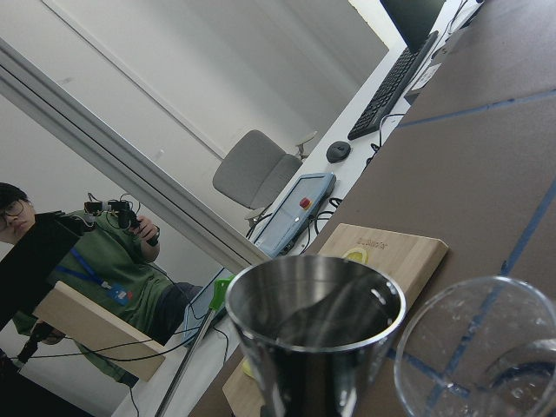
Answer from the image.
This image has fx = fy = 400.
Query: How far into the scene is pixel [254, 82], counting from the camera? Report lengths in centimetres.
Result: around 271.8 cm
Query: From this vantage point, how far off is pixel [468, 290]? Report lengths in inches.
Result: around 7.2 in
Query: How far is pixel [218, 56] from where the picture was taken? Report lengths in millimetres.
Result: around 2623 mm
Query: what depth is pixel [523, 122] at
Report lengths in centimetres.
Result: around 52.2 cm
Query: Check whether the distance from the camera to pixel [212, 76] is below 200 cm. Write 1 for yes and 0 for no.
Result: 0
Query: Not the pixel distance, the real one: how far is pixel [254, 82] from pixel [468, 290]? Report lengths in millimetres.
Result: around 2700 mm
